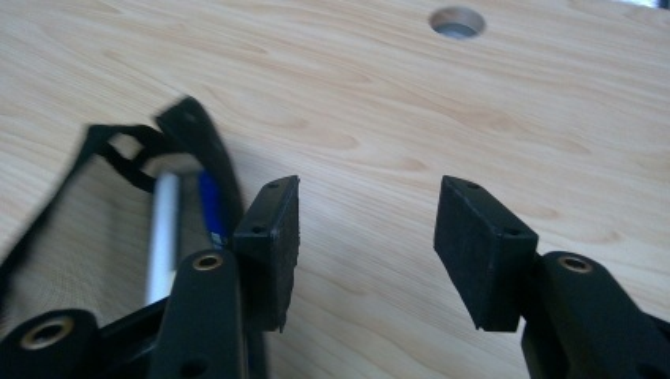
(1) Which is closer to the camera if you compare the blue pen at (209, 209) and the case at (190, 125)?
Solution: The case, by the look of it.
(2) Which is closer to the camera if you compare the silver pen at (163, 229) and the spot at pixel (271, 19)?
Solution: The silver pen at (163, 229), by the look of it.
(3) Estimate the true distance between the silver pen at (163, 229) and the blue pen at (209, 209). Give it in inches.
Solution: Best guess: 1 inch.
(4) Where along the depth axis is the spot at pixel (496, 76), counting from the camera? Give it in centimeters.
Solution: Close to 27 centimeters.
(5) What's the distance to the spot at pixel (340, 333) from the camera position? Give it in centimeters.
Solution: That's 18 centimeters.
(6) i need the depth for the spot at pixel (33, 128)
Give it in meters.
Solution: Its depth is about 0.27 meters.
